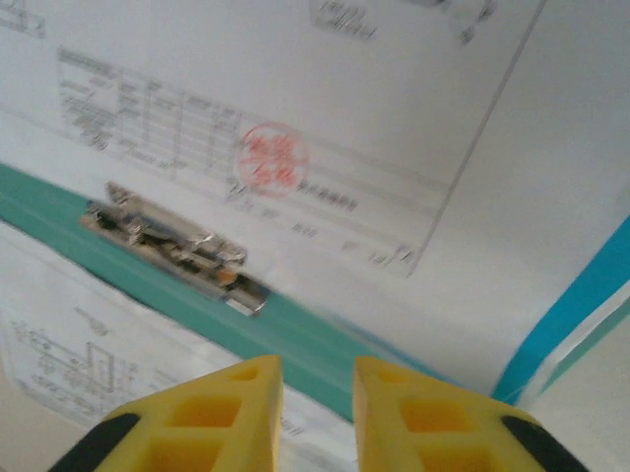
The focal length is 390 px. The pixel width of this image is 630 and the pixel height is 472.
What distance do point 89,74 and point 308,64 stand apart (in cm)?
8.7

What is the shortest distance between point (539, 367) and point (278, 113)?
0.119 meters

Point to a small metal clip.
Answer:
(172, 246)

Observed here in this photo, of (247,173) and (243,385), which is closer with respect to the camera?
(243,385)

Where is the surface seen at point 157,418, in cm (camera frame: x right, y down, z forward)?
(-2.6, 3.0, 6.3)

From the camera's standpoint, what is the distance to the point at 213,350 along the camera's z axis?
194mm

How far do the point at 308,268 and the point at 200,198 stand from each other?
49 millimetres

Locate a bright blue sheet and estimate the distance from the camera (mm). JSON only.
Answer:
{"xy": [581, 300], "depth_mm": 111}

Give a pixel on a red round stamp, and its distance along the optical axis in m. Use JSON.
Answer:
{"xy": [271, 157], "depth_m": 0.128}

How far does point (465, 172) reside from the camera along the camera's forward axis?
10.7 centimetres

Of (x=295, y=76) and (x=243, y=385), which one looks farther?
(x=295, y=76)

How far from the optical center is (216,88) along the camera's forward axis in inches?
4.89

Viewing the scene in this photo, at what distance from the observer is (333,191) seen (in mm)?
126

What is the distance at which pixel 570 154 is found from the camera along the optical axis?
96mm

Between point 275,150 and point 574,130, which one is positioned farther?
point 275,150

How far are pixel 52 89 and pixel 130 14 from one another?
2.11 inches

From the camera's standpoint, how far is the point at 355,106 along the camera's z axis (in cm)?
11.0

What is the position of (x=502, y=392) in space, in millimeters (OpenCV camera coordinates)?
(68, 57, 138)

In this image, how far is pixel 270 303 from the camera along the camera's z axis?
0.161m

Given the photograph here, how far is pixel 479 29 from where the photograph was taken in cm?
9.1
